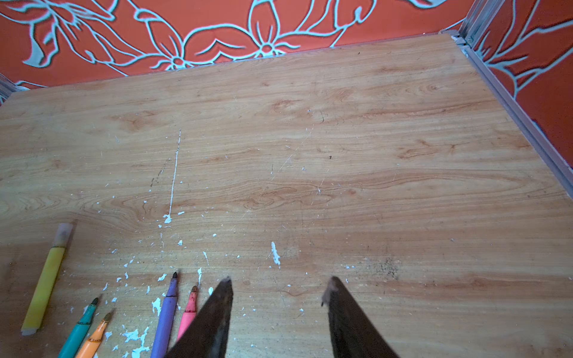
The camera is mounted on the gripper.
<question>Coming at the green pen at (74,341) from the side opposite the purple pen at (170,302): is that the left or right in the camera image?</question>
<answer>left</answer>
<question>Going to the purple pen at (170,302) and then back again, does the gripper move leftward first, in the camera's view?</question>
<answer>yes</answer>
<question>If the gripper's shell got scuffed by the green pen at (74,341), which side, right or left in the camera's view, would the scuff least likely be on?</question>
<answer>right</answer>
